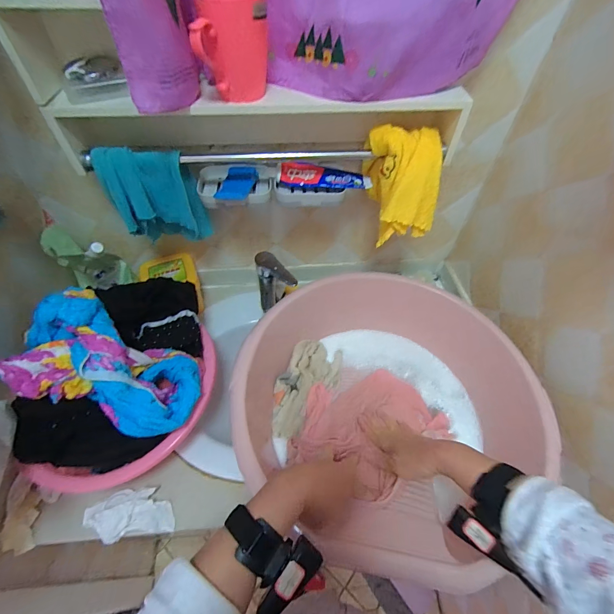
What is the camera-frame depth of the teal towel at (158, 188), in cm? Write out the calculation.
Edges: (90, 150), (210, 235)
True size across the view ≈ 25.3 cm
Apparent size = √((210 - 90)² + (235 - 150)²) = 147 px
Focal length ≈ 330 px
Distance = focal length · true size / apparent size = 330 · 25.3 / 147 = 56.8 cm
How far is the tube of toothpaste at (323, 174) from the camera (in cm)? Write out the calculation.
Edges: (276, 179), (370, 180)
True size across the view ≈ 16.8 cm
Apparent size = √((370 - 276)² + (180 - 179)²) = 94 px
Distance = focal length · true size / apparent size = 330 · 16.8 / 94 = 59.0 cm
